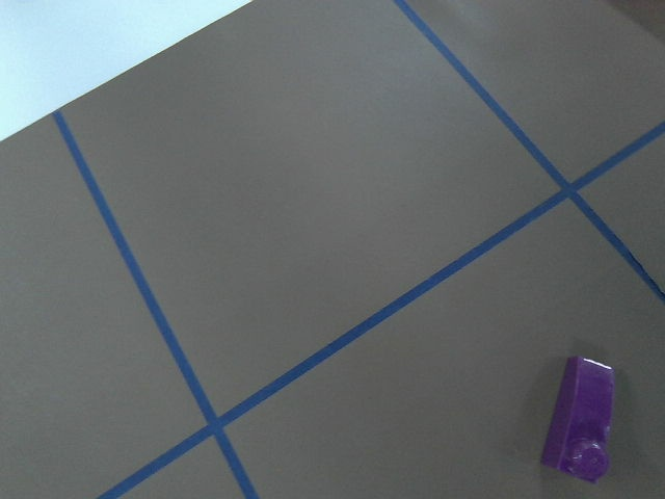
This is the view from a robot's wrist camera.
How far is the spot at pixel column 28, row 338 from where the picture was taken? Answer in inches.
18.6
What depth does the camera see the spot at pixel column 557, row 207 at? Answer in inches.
18.6
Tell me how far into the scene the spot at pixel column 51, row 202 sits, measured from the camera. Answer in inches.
20.2
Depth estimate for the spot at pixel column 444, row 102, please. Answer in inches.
20.3
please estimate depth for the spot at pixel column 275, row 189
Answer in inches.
19.7
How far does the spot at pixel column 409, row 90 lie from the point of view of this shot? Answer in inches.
20.6
